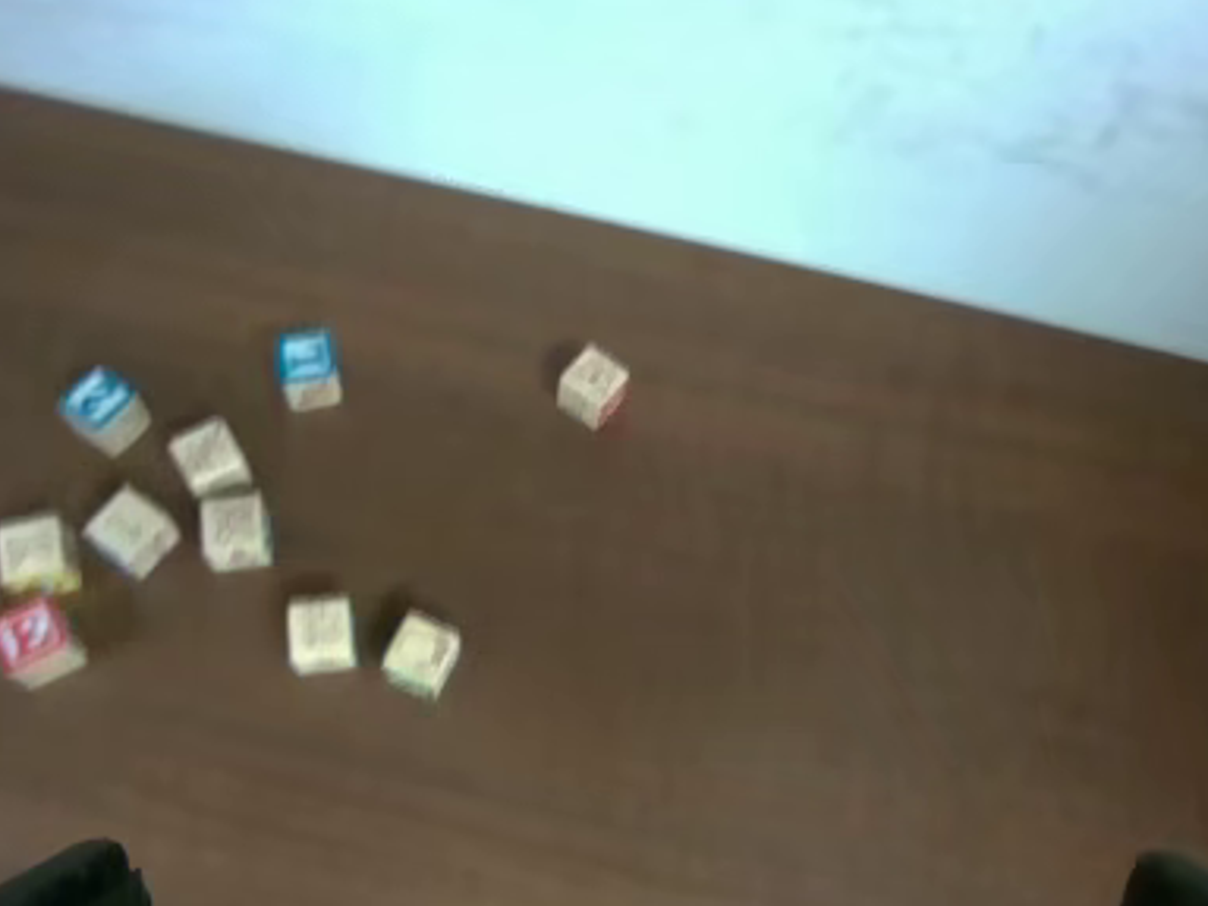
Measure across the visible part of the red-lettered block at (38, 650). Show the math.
Actual size: about 3.9 cm
Opposite edges: (18, 608), (53, 679)
Size in the image = sqrt((53 - 18)^2 + (679 - 608)^2) = 79 px
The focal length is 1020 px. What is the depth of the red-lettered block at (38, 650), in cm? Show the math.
Depth = focal length * actual size / size in the image = 1020 * 3.9 / 79 = 50.4 cm
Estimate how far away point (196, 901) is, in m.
0.492
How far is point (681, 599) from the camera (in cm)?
59.1
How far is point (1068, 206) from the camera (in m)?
0.612
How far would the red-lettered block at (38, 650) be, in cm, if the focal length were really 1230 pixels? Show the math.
Depth = focal length * actual size / size in the image = 1230 * 3.9 / 79 = 60.7 cm
